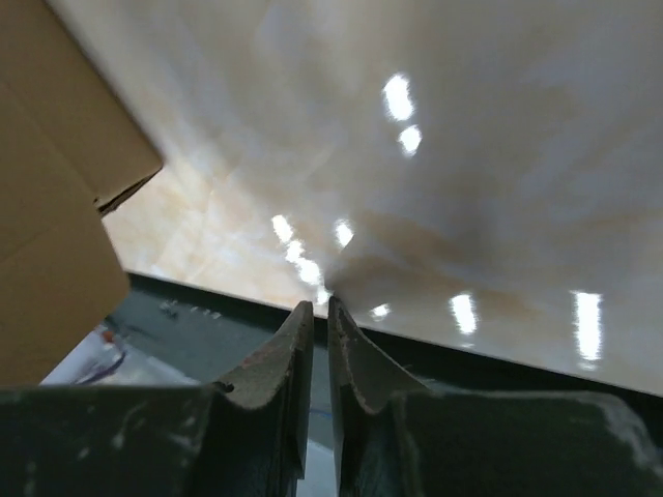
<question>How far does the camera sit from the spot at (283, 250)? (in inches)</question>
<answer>6 in from the camera.</answer>
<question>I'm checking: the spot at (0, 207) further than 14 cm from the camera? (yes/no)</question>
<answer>No.</answer>
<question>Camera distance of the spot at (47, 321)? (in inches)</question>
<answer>Close to 4 in.</answer>
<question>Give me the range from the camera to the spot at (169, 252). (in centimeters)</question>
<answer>It's roughly 20 cm from the lens.</answer>
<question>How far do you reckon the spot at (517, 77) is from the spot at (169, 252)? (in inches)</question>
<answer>It comes to 7 in.</answer>
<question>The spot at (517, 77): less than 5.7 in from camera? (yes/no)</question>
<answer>Yes.</answer>
